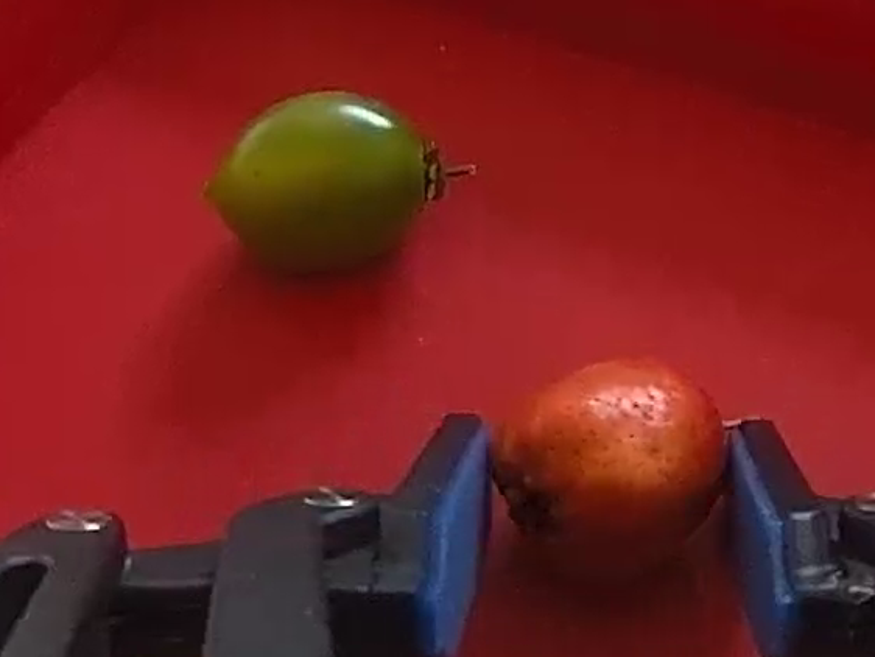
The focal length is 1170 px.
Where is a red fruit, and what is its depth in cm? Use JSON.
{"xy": [606, 467], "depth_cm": 13.1}
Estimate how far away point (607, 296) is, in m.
0.194
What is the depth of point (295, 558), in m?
0.086
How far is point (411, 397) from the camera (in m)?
0.181
